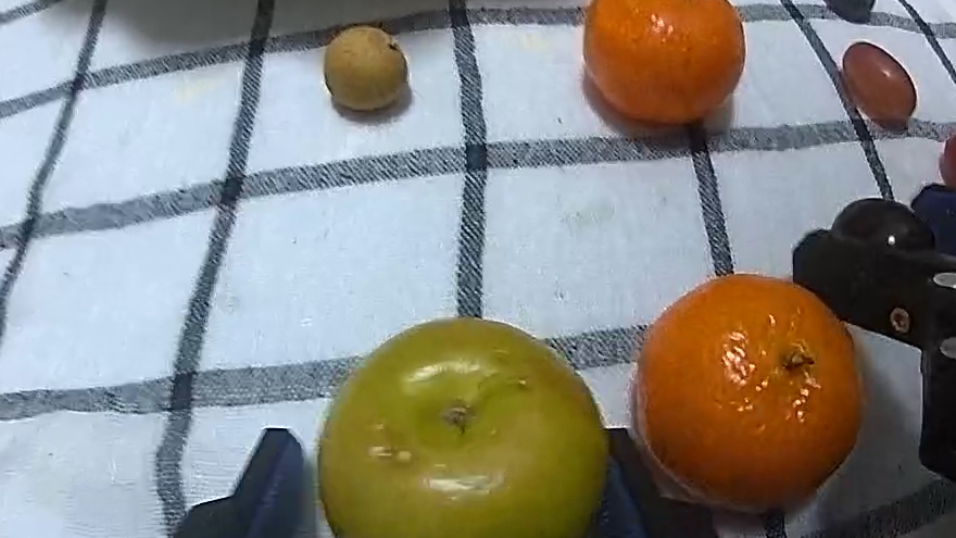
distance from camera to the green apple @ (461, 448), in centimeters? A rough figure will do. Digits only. 9
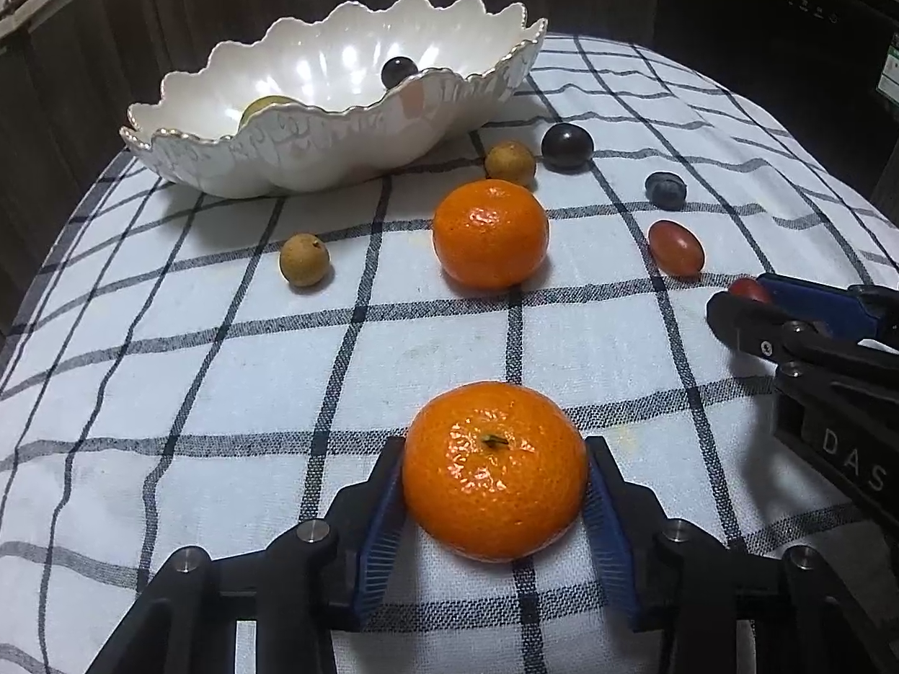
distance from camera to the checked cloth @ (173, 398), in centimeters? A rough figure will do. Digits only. 14
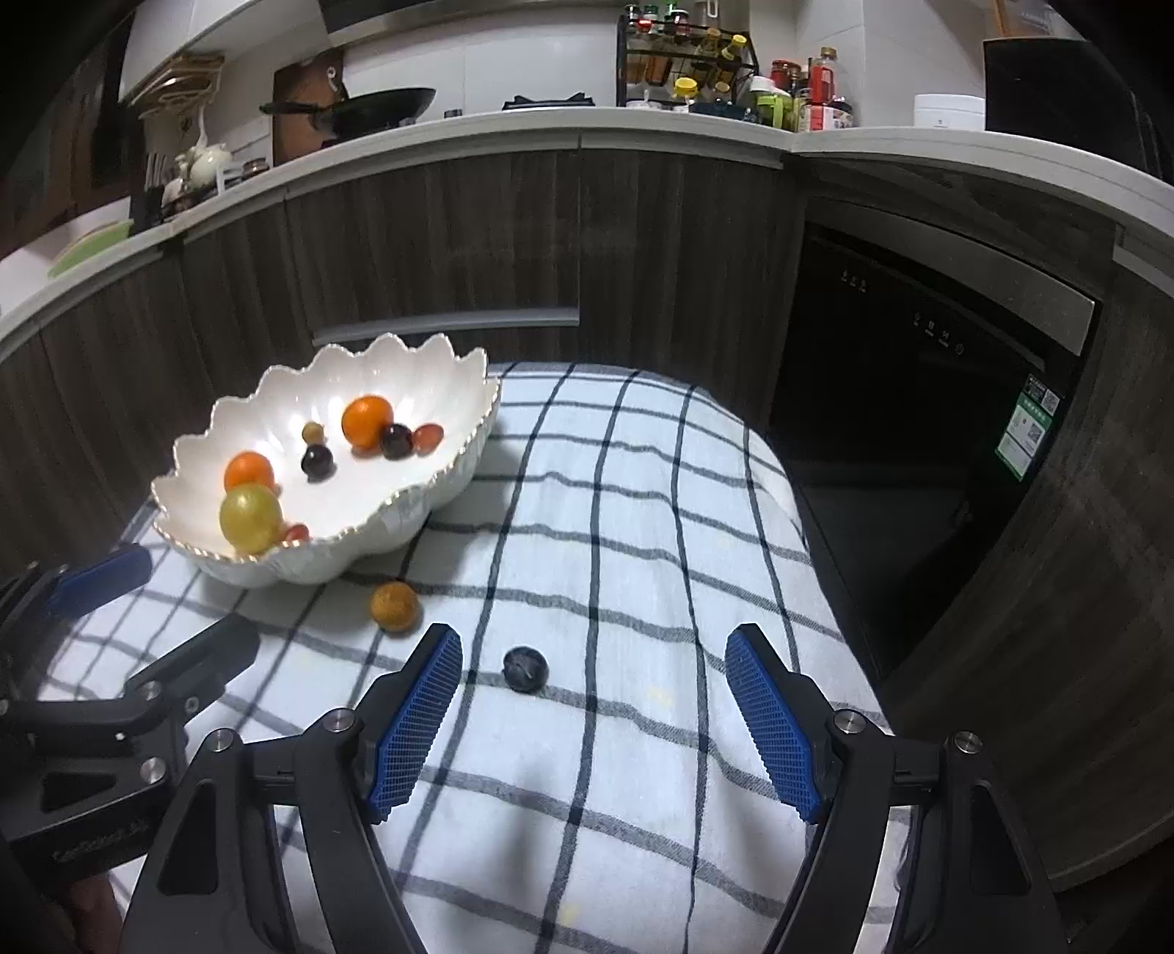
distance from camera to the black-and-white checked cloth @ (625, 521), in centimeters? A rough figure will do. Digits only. 29
